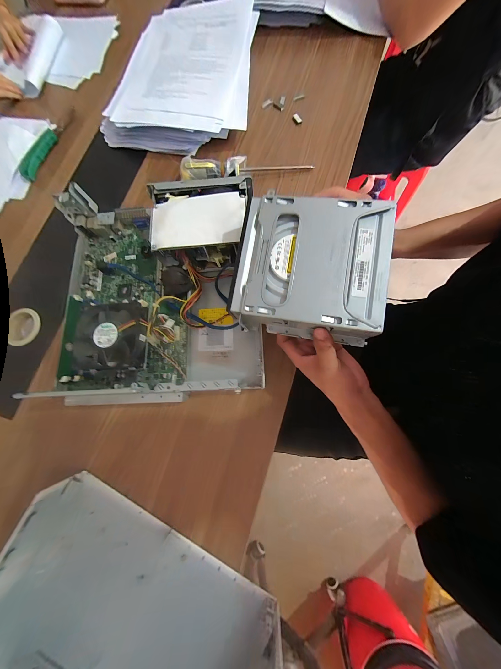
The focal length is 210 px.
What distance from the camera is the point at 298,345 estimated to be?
0.971ft

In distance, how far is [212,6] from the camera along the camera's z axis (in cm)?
44.1

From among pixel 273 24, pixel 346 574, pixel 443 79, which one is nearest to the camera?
pixel 273 24

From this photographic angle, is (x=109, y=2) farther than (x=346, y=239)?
Yes

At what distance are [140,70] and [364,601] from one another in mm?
1653

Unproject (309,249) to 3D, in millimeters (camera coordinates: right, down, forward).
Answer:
(66, -95, 239)

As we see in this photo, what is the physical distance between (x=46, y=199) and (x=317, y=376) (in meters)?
0.645

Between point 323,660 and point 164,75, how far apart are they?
5.842 ft

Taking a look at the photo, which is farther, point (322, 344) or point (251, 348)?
point (251, 348)

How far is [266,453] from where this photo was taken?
1.032 ft

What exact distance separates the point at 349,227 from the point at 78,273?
43.8cm

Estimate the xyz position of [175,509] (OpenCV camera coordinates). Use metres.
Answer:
(-0.105, 0.246, 0.299)

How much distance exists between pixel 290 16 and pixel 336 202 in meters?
0.611

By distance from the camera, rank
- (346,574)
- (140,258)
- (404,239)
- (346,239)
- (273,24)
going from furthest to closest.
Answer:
(346,574) → (273,24) → (140,258) → (404,239) → (346,239)

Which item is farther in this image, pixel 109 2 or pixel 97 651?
pixel 109 2

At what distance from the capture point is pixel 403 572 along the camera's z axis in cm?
79.5

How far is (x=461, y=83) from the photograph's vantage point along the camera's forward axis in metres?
0.562

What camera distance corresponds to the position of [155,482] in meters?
0.313

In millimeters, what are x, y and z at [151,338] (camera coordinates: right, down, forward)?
(-143, 6, 305)

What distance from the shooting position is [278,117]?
0.454m

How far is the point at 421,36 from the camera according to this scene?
18.26 inches

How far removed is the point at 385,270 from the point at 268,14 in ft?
2.311

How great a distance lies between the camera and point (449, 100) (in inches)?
23.57
